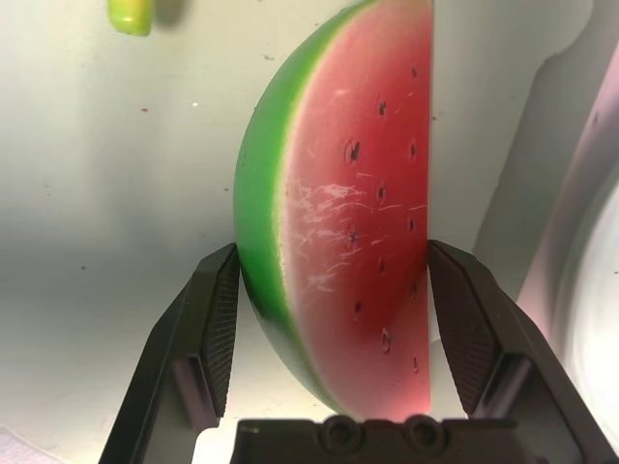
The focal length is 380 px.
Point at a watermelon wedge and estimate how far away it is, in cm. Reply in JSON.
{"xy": [332, 178], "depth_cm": 9.8}
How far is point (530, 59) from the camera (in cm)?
12.1
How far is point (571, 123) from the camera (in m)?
0.123
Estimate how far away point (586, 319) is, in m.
0.131
